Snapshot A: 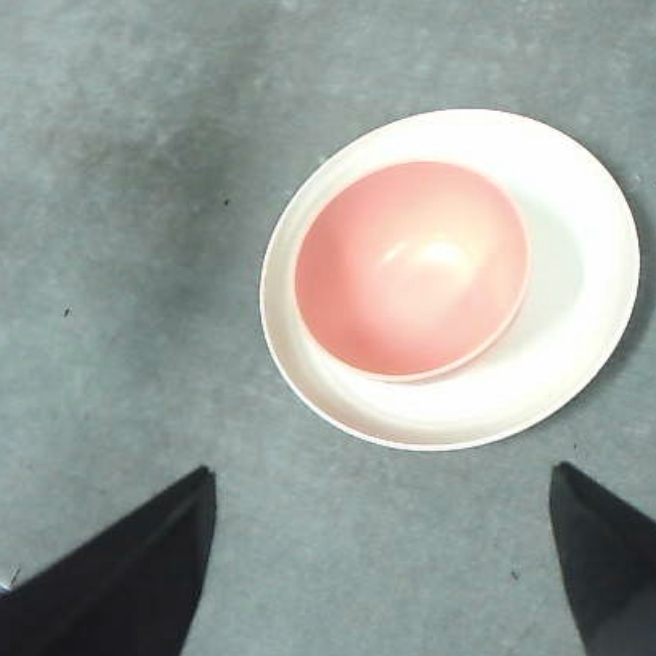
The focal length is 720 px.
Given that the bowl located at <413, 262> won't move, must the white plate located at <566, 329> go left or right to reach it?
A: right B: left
B: left

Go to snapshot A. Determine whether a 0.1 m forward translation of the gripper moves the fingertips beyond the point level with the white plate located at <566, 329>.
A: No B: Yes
A: No

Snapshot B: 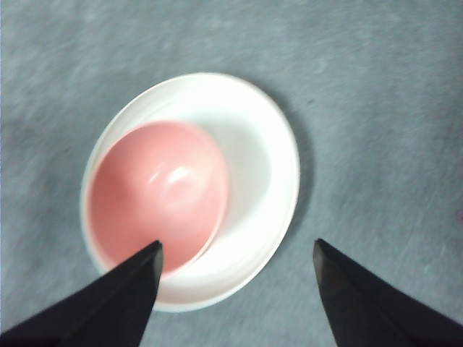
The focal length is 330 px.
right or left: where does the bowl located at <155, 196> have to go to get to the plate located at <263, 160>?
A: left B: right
B: right

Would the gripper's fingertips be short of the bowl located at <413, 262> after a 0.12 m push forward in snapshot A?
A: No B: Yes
B: Yes

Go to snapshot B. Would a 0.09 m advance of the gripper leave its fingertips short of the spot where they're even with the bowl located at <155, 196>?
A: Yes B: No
A: Yes

